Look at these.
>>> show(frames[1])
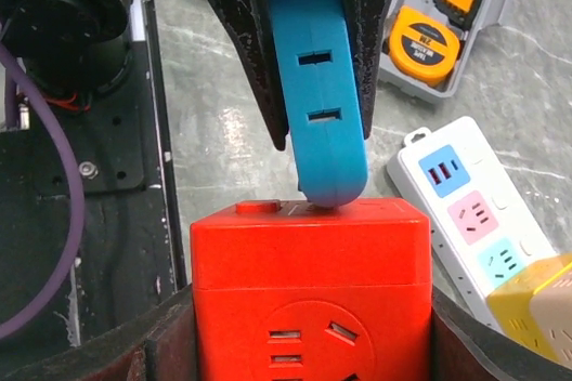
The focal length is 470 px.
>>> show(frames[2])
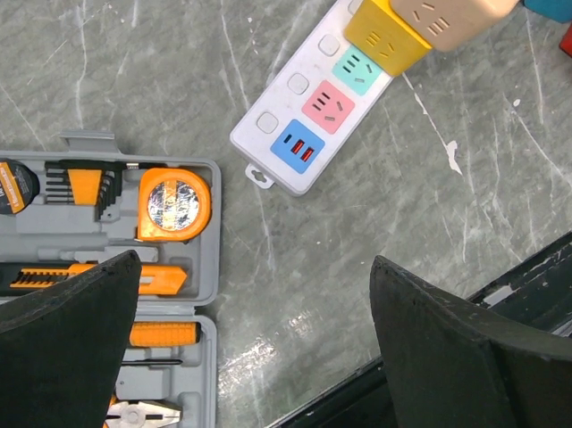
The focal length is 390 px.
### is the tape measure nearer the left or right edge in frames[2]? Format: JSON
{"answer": "left"}

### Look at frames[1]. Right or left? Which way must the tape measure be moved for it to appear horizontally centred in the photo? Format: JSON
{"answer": "left"}

